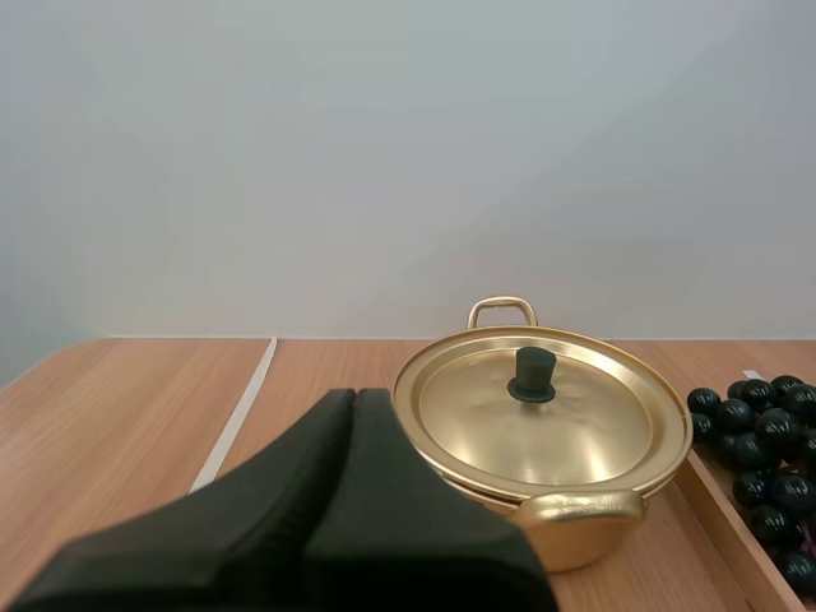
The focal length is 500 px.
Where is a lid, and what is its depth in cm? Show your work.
Position in the image: (519, 411)
Edges: (417, 354), (666, 481)
Span in pixels = sqrt((666 - 417)^2 + (481 - 354)^2) = 280 px
Actual span ≈ 17.1 cm
Distance from the camera = focal length * actual span / span in pixels = 500 * 17.1 / 280 = 30.5 cm
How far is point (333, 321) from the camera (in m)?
0.52
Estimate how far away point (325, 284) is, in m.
0.50
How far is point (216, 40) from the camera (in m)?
0.41
